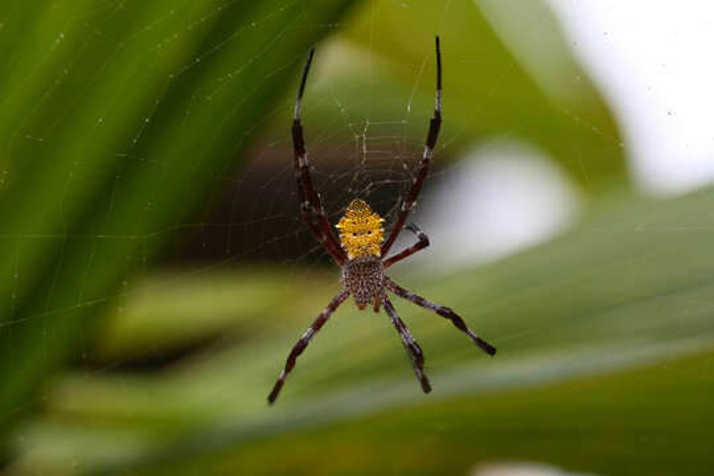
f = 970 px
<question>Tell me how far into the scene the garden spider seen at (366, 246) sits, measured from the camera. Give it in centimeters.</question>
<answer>15.1 cm</answer>
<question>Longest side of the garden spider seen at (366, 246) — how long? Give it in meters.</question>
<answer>0.057 m</answer>
